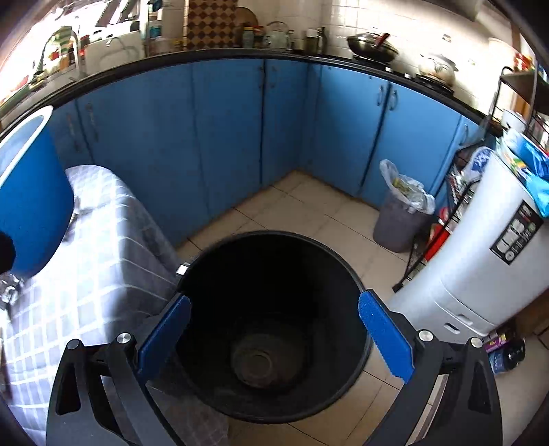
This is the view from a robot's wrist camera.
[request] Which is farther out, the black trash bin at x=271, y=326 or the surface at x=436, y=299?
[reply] surface at x=436, y=299
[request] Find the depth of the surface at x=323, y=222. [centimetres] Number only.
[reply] 107.0
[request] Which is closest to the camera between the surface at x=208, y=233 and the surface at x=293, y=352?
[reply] surface at x=293, y=352
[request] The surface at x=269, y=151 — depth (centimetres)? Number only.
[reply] 104.2
